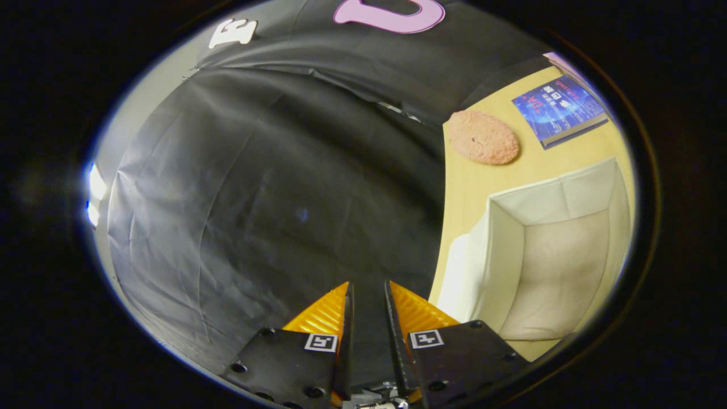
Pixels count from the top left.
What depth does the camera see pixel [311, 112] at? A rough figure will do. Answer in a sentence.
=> The depth is 52 cm.
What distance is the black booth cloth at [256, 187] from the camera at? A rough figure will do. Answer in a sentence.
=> Its depth is about 44 cm.
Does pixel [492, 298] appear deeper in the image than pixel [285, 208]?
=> no
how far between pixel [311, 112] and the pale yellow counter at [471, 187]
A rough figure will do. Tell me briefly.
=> approx 56 cm
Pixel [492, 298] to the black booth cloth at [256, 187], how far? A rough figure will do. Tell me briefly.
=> Close to 58 cm.
